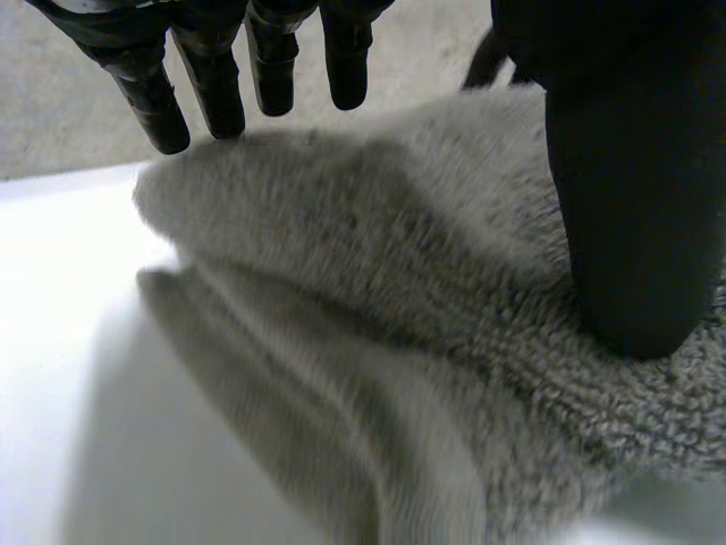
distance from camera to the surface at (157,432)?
It's about 24.0 centimetres away.

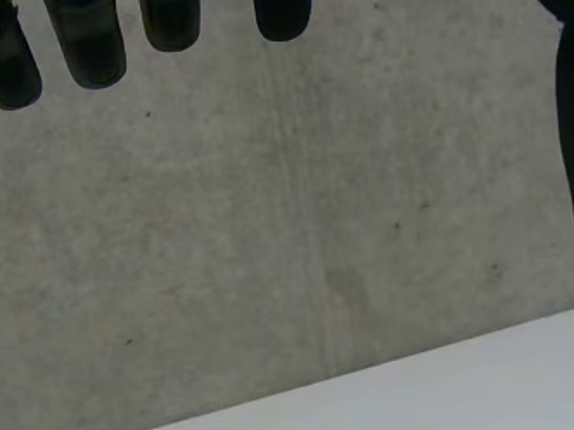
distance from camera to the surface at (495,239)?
It's about 78.3 centimetres away.

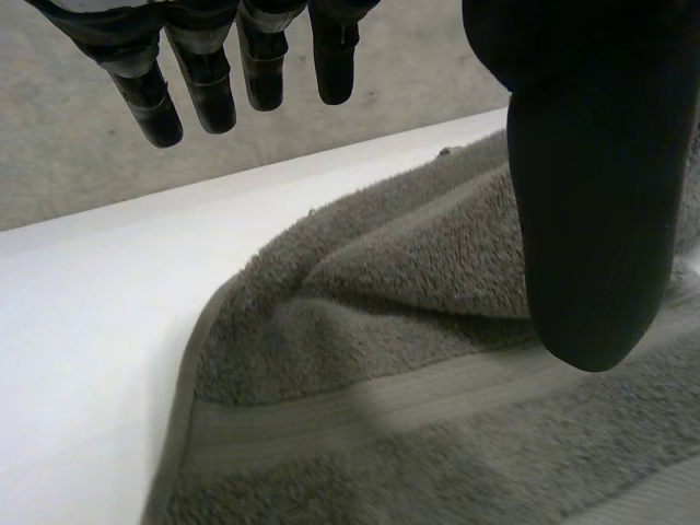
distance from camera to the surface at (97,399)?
It's about 33.3 centimetres away.

